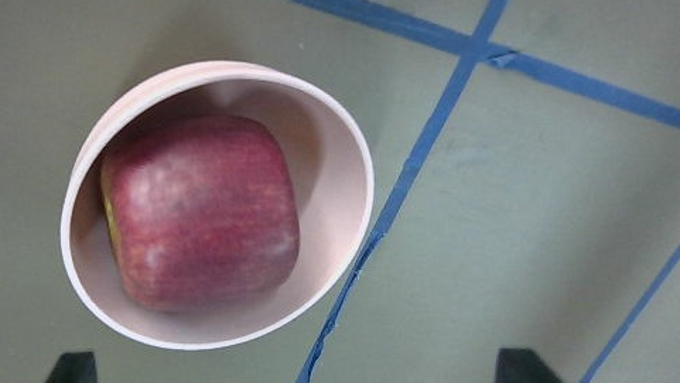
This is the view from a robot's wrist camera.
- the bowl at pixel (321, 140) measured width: 117 millimeters
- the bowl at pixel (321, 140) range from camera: 268 millimeters
